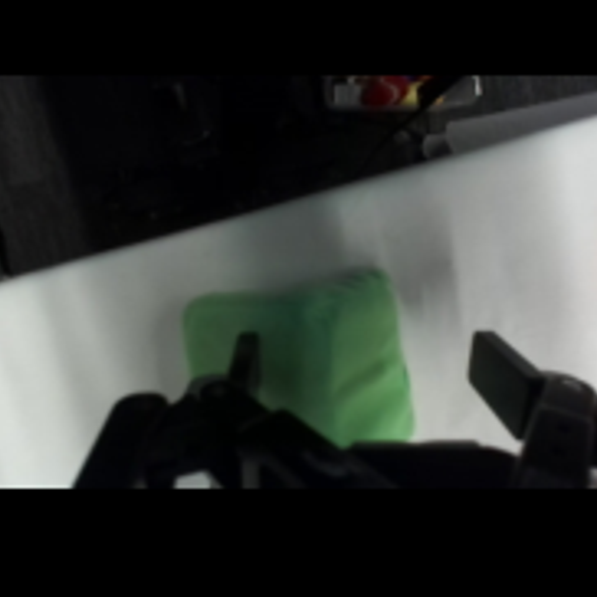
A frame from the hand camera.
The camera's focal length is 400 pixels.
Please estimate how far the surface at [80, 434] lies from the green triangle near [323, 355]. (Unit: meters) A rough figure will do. 0.11m
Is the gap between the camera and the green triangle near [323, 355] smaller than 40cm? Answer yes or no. yes
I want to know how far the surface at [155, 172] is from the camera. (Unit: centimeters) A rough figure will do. 94cm
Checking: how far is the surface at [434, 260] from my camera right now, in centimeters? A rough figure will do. 19cm
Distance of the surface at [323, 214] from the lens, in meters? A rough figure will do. 0.18m
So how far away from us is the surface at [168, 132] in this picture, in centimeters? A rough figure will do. 94cm
